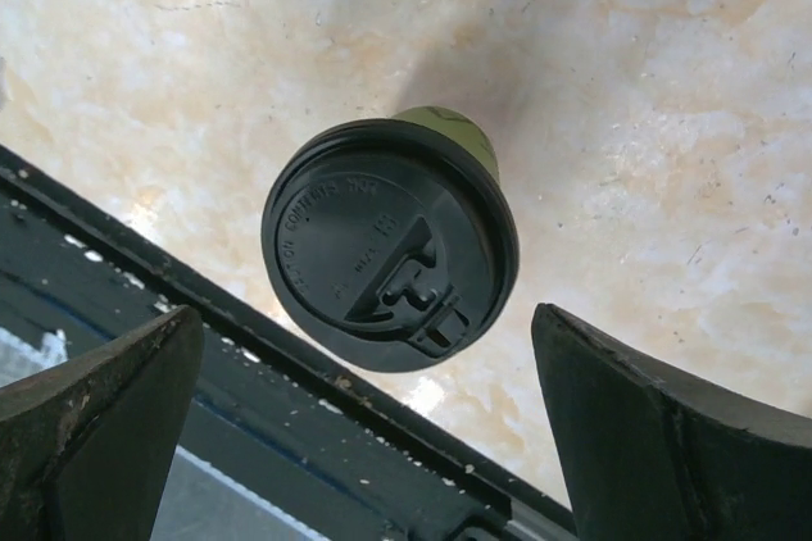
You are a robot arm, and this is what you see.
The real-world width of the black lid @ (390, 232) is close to 8.3 cm.
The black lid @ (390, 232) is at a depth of 17.8 cm.
